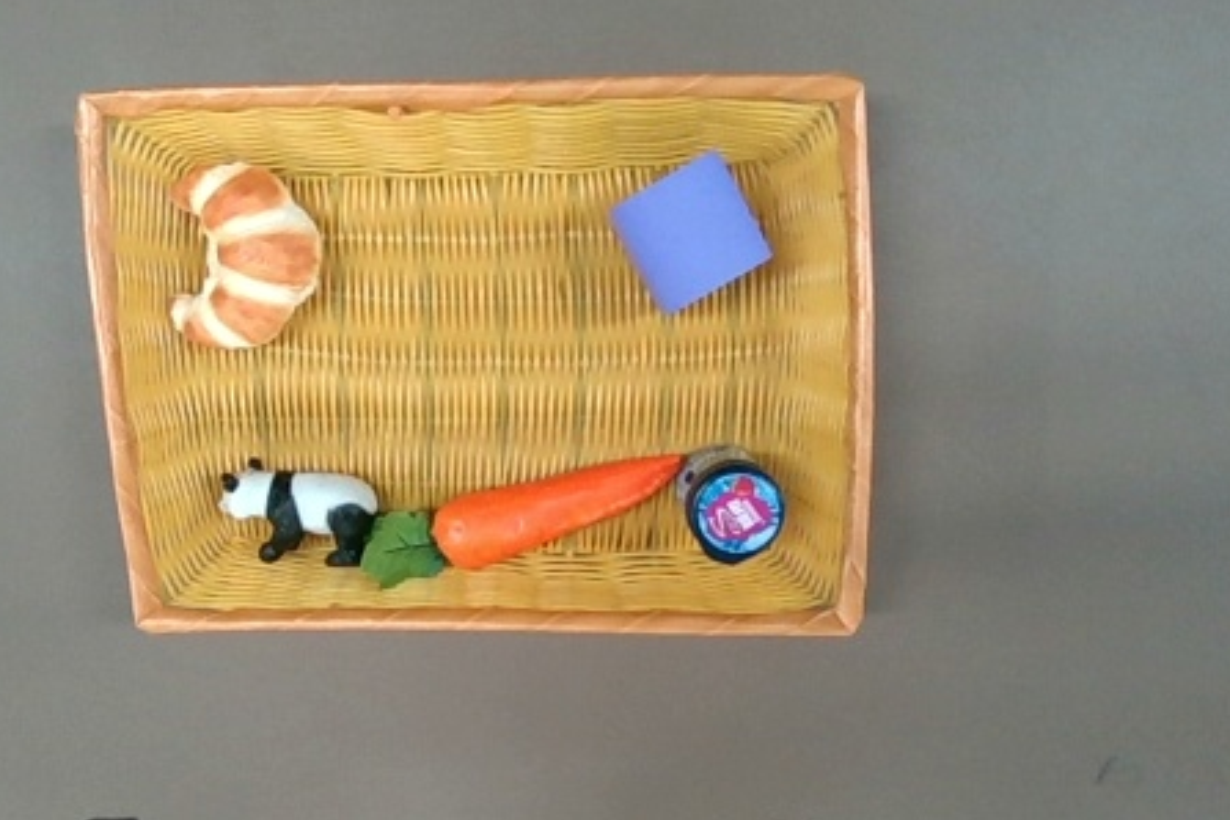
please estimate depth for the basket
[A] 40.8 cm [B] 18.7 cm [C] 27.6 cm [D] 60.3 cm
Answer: D
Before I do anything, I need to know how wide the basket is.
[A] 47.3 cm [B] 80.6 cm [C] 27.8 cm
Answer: C
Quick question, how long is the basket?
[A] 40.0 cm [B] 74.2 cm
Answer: A
